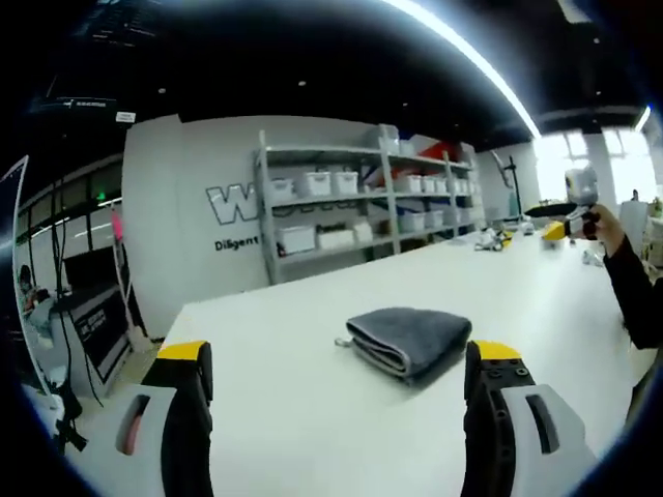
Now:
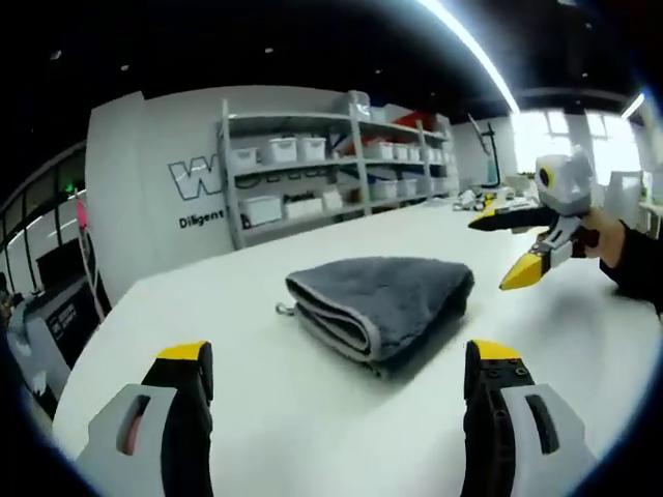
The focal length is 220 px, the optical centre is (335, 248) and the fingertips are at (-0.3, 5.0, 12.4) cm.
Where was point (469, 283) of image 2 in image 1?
[469, 329]
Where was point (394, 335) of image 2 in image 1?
[419, 361]
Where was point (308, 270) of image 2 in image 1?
[361, 316]
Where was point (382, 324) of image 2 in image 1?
[412, 354]
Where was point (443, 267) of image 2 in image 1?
[451, 320]
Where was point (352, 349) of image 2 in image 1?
[394, 369]
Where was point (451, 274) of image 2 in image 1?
[456, 325]
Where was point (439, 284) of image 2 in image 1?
[449, 331]
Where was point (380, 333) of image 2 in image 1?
[411, 359]
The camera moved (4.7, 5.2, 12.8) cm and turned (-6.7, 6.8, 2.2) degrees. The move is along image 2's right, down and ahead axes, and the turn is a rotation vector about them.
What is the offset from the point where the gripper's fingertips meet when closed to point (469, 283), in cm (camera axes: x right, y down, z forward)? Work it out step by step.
Match in image 1: (469, 329)
Lens distortion: too large to triangulate
Depth by eye ≈ 21.5 cm
Right of the camera ≈ 15.4 cm
Down from the camera ≈ 4.0 cm
From the fingertips = (right, down, depth) - fingertips = (15.4, 4.0, 21.5) - (-0.3, 5.0, 12.4) = (15.7, -1.0, 9.1) cm
Between the fingers? no
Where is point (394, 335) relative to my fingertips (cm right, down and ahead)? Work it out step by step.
Match in image 1: (419, 361)
Lens distortion: too large to triangulate
Depth by eye ≈ 16.5 cm
Right of the camera ≈ 4.8 cm
Down from the camera ≈ 7.2 cm
From the fingertips = (right, down, depth) - fingertips = (4.8, 7.2, 16.5) - (-0.3, 5.0, 12.4) = (5.1, 2.2, 4.1) cm
Between the fingers? no
